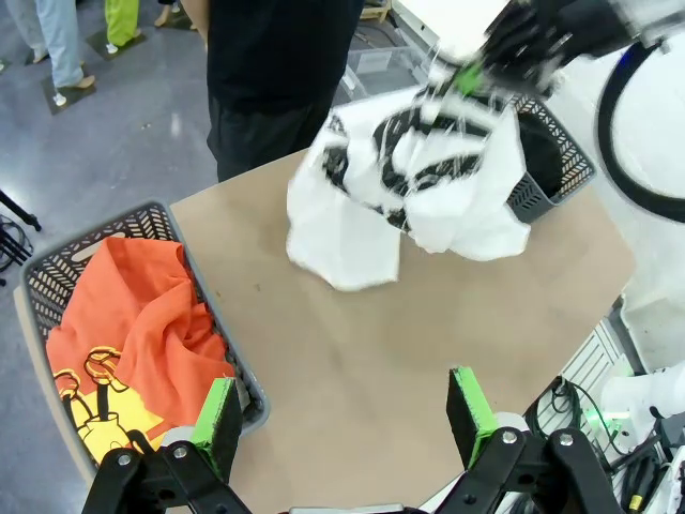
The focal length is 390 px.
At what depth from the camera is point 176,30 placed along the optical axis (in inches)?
76.11

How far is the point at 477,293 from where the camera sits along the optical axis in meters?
0.636

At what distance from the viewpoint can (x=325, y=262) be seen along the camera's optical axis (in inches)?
22.11

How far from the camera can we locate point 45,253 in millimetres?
383

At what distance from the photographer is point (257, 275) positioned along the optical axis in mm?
567

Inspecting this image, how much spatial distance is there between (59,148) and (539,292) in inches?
79.40

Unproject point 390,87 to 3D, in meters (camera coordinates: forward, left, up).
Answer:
(2.052, -0.289, 0.973)

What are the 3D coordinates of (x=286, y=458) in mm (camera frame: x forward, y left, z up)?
(475, 72, -273)

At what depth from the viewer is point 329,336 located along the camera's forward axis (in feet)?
1.819

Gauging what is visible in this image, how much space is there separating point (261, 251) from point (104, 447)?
361mm

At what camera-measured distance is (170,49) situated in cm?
185.3

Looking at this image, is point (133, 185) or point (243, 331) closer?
point (243, 331)

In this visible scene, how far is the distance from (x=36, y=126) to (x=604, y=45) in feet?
7.412

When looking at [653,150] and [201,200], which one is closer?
[201,200]

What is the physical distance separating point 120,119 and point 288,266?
1593 mm

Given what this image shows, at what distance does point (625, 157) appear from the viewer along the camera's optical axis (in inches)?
57.93

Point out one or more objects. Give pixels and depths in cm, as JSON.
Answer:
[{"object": "orange-red T-shirt", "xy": [128, 333], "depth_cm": 38.6}]

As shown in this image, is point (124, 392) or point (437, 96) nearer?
point (437, 96)
